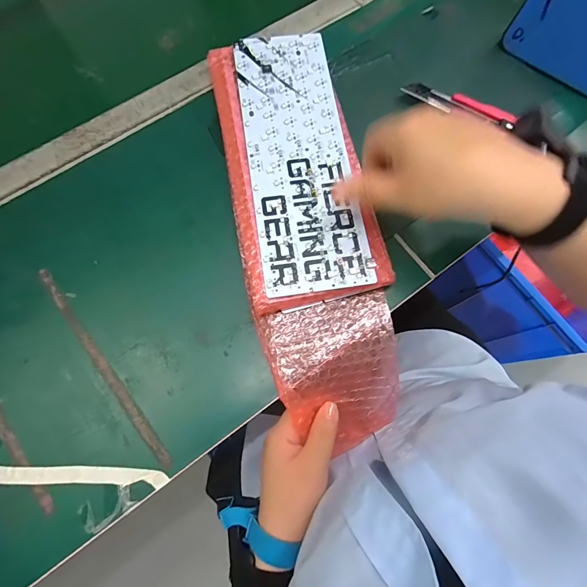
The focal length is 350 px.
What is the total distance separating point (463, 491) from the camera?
0.607 feet

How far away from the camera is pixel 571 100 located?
375 millimetres

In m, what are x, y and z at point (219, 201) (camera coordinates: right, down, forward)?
(-0.071, -0.088, 0.334)

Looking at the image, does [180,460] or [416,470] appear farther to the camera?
[180,460]

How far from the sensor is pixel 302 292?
0.29m

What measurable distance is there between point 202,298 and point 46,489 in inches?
7.36

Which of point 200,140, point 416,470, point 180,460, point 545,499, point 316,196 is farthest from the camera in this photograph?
point 200,140

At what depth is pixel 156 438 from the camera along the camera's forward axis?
0.28 meters

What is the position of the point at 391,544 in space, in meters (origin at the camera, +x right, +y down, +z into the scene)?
(0.050, 0.129, 0.180)

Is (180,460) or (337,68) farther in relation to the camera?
(337,68)

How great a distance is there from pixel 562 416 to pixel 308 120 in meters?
0.31

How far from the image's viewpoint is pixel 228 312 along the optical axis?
0.31 m

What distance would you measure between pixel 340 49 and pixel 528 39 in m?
0.20

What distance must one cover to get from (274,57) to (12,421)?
410mm

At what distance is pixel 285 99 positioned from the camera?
34.7 centimetres

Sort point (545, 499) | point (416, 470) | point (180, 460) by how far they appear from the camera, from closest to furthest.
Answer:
point (545, 499) → point (416, 470) → point (180, 460)

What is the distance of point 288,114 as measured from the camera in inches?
13.48

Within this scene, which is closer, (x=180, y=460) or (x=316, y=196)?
(x=180, y=460)

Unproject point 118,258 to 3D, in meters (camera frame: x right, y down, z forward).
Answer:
(-0.160, -0.032, 0.319)

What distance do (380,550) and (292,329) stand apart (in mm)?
166

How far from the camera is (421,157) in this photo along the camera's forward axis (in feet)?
0.77

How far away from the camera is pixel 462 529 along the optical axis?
176 millimetres

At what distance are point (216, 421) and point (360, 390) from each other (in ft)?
0.41
